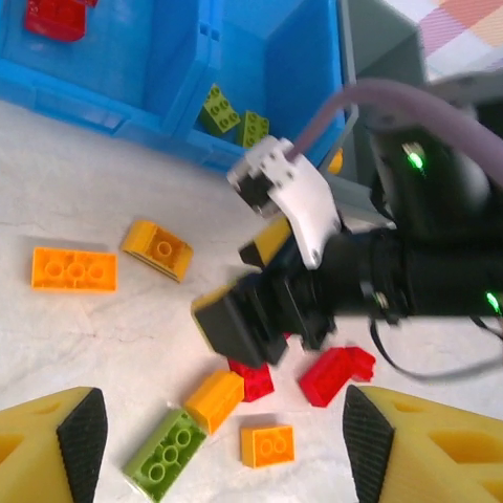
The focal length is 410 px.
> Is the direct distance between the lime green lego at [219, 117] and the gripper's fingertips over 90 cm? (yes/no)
No
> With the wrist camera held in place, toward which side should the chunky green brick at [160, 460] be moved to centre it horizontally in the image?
Right
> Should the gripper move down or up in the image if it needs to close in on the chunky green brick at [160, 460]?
Down
